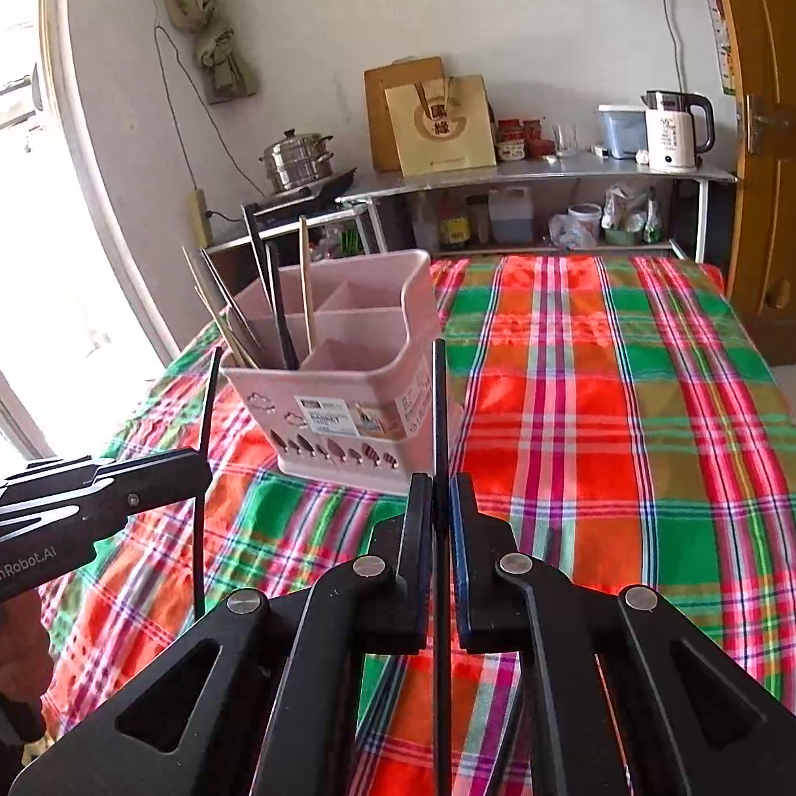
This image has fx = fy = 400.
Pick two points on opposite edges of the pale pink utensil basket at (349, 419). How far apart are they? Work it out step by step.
Physical size ≈ 16.9 cm
Opposite edges: (323, 480), (336, 259)
Apparent size = √((336 - 323)² + (480 - 259)²) = 221 px
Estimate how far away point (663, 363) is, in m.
0.323
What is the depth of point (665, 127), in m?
0.780
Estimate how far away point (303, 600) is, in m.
0.071
